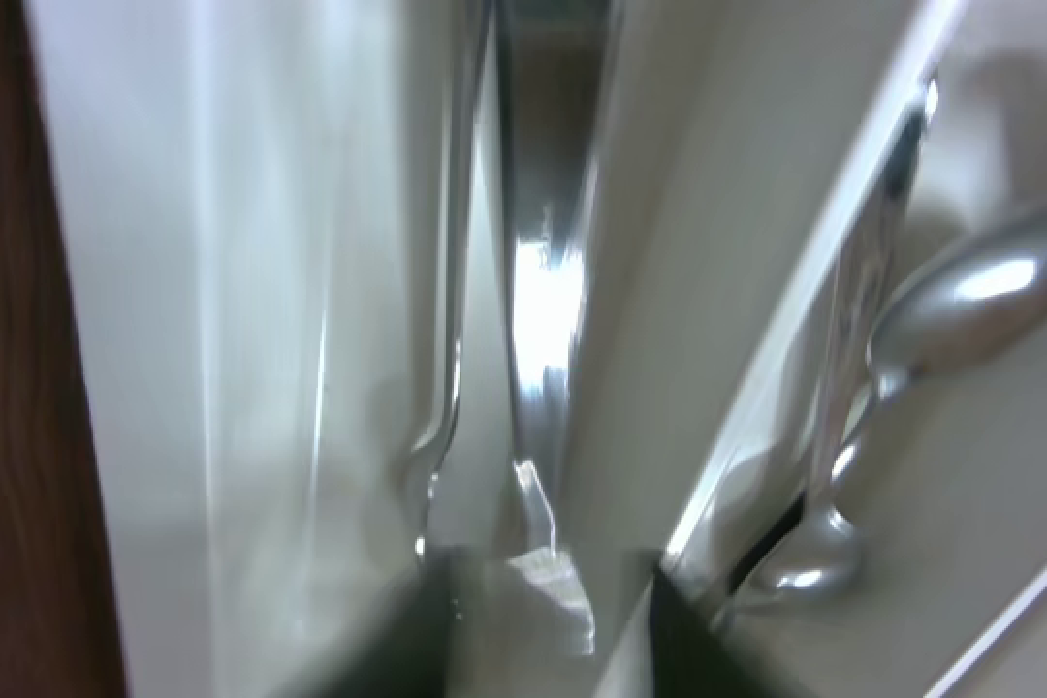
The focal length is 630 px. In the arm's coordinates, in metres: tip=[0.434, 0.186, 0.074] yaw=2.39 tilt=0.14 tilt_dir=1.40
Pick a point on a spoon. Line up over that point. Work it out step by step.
Spoon: at (1001, 280)
Spot straight below the gripper: (521, 316)
Error right in the picture ≈ 0.122 m
Error up in the picture ≈ 0.011 m
Picture right, in the arm's axes = (cos(yaw), sin(yaw)) = (cos(2.39), sin(2.39)) = (-0.731, 0.683)
Picture up, in the arm's axes = (-sin(yaw), cos(yaw)) = (-0.683, -0.731)
Move = error right × picture right + error up × picture up = 0.122 × (-0.731, 0.683) + 0.011 × (-0.683, -0.731) = (-0.097, 0.075) m
New position = tip + move = (0.434, 0.186) + (-0.097, 0.075) = (0.337, 0.261) m
Distance to move = √((-0.097)² + 0.075²) = 0.123 m
Lined up before the move (within 0.02 m)? 0.123 ≥ 0.02, so no
